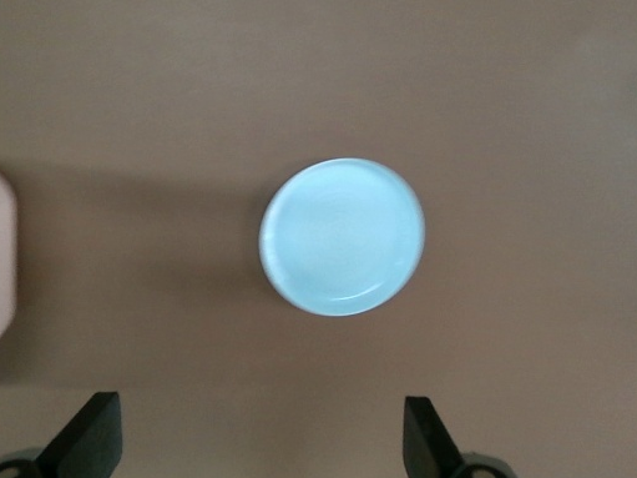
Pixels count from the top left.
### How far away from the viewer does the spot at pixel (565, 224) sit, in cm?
61.6 centimeters

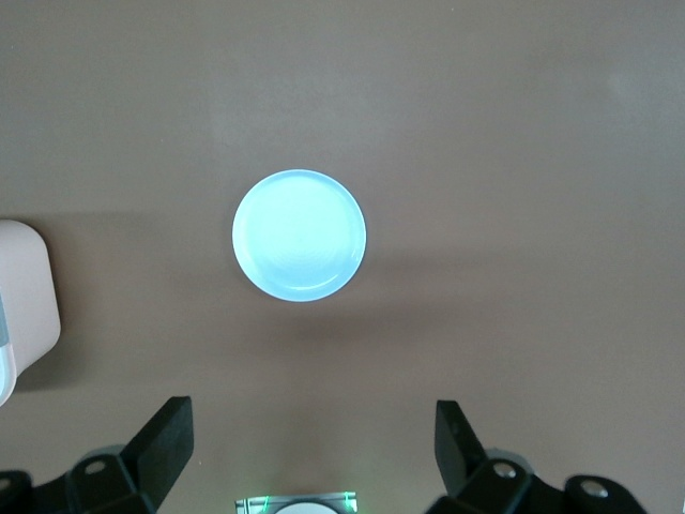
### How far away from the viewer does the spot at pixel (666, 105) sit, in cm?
58.3 centimeters

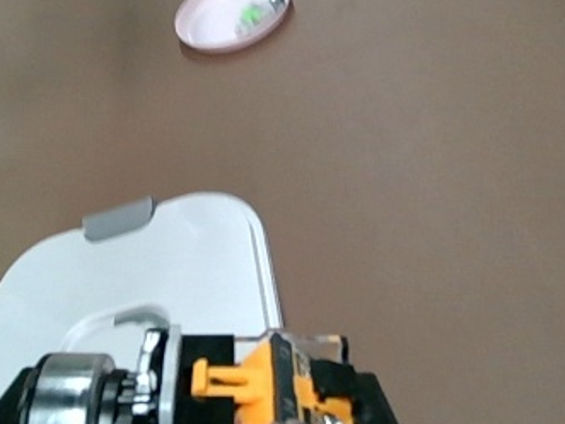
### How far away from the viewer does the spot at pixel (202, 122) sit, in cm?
86.3 centimeters

